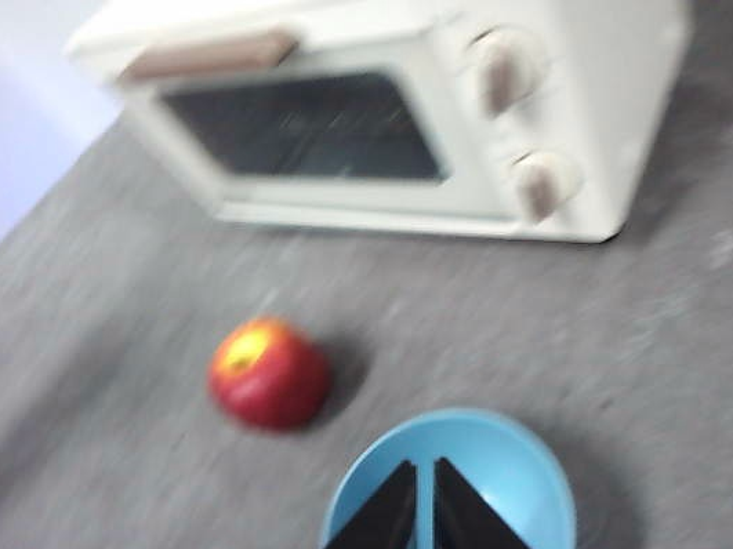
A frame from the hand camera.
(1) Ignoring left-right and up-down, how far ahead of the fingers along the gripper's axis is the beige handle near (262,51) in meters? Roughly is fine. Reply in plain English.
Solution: Along where the gripper points, the separation between its tips and the beige handle near (262,51) is 0.25 metres.
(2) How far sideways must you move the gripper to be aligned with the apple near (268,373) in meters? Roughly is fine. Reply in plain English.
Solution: The side offset from the fingertips to the apple near (268,373) works out to 0.09 metres left.
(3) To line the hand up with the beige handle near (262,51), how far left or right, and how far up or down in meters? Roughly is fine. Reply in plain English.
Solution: The horizontal and vertical correction to target the beige handle near (262,51) is 0.08 metres left and 0.09 metres up.
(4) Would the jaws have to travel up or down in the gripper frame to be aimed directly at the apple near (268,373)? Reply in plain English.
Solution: To aim directly at the apple near (268,373), the end effector must shift, in its own frame, down.
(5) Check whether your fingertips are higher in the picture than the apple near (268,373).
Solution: No.
